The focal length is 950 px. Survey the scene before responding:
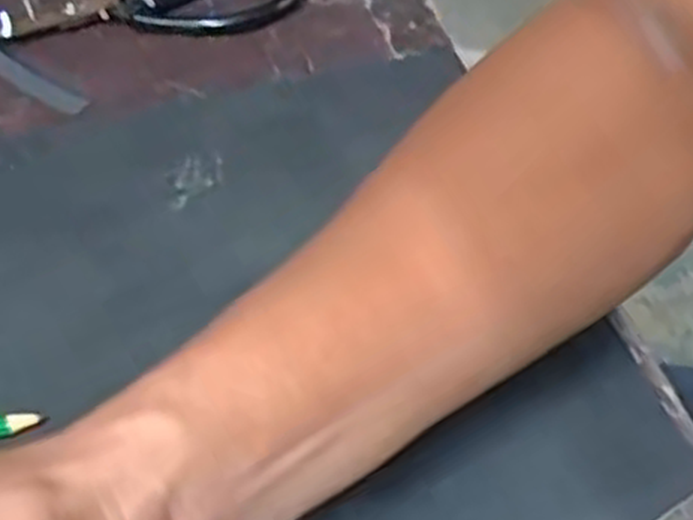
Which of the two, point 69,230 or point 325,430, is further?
point 69,230

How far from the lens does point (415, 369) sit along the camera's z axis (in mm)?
281

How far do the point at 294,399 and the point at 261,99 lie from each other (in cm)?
23.4

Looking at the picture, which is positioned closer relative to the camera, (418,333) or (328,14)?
(418,333)

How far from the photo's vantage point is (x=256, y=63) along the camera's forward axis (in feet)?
1.569

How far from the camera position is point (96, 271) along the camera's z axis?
0.388 meters

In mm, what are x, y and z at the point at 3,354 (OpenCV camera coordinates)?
(-135, 37, 371)

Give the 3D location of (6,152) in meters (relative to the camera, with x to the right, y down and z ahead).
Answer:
(-0.160, -0.051, 0.441)

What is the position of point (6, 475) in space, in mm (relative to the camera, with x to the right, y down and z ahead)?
(-80, 51, 223)

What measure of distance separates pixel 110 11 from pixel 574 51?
28.3cm

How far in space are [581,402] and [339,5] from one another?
10.44 inches

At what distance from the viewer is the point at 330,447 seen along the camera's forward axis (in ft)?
0.896

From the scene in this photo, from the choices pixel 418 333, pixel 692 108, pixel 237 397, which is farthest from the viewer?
pixel 692 108

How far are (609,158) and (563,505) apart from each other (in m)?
0.116

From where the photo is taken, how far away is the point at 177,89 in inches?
18.36

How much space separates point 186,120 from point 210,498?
0.242 metres

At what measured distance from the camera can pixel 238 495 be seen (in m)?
0.255

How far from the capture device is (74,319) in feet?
1.233

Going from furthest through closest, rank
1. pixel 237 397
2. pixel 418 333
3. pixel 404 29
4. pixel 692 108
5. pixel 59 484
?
pixel 404 29 > pixel 692 108 > pixel 418 333 > pixel 237 397 > pixel 59 484

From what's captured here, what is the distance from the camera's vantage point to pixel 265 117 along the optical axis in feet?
1.490

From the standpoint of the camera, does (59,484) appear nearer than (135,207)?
Yes

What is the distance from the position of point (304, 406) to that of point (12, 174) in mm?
231

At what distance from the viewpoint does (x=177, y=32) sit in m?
0.503
